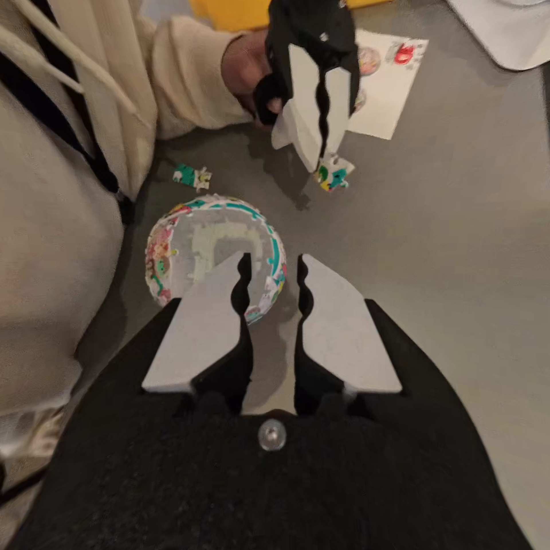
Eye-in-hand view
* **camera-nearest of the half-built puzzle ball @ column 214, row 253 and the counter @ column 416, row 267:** the half-built puzzle ball
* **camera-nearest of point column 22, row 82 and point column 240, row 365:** point column 240, row 365
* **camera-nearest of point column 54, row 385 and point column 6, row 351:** point column 6, row 351
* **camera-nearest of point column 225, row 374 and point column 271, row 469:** point column 271, row 469
